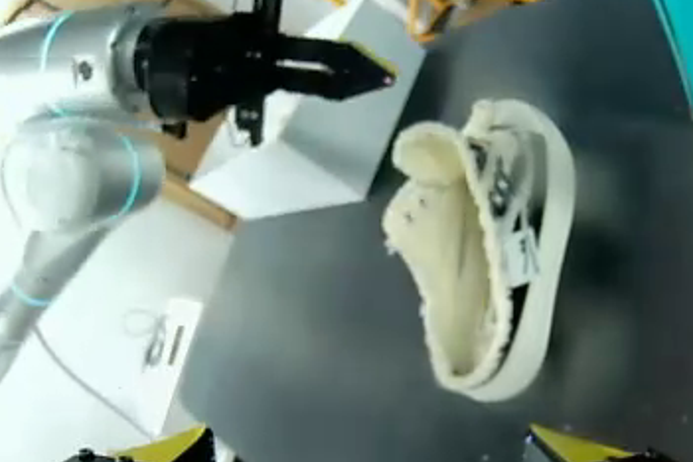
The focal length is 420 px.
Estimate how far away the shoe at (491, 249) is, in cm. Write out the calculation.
Physical size: about 13.2 cm
Opposite edges: (385, 234), (561, 259)
Apparent size = sqrt((561 - 385)^2 + (259 - 234)^2) = 178 px
Depth = focal length * physical size / apparent size = 420 * 13.2 / 178 = 31.1 cm
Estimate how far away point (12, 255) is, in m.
1.07
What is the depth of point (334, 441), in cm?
39.3
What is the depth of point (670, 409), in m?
0.20
